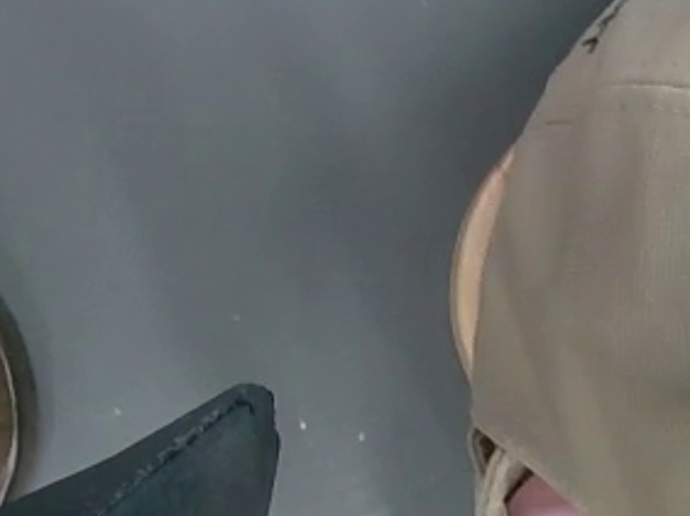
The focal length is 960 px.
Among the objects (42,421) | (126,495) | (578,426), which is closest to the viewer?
(126,495)

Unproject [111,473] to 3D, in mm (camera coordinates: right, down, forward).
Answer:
(-25, 24, 111)

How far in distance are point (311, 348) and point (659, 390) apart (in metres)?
0.215

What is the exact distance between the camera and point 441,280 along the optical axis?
1.176 ft

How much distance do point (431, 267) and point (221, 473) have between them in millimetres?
238

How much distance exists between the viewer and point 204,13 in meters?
0.363

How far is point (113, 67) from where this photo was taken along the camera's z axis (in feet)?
1.181

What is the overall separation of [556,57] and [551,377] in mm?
224

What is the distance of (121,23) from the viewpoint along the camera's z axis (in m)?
0.361

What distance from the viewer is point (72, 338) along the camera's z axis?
13.87 inches

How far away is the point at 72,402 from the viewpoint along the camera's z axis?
350 mm

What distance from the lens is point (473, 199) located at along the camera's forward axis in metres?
0.357

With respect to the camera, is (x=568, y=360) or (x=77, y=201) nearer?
(x=568, y=360)

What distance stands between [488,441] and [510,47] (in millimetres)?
210

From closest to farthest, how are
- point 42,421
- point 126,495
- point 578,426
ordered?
1. point 126,495
2. point 578,426
3. point 42,421

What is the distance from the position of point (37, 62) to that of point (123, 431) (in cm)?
13.3

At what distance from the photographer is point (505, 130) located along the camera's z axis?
1.194 ft

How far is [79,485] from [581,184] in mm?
104

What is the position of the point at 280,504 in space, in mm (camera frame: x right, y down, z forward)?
(-22, 89, 351)

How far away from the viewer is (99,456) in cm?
35.0

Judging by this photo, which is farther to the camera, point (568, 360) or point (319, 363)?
point (319, 363)

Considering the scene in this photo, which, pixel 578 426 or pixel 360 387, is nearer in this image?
pixel 578 426

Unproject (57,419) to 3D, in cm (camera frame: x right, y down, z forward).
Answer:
(-9.8, 5.6, 35.0)
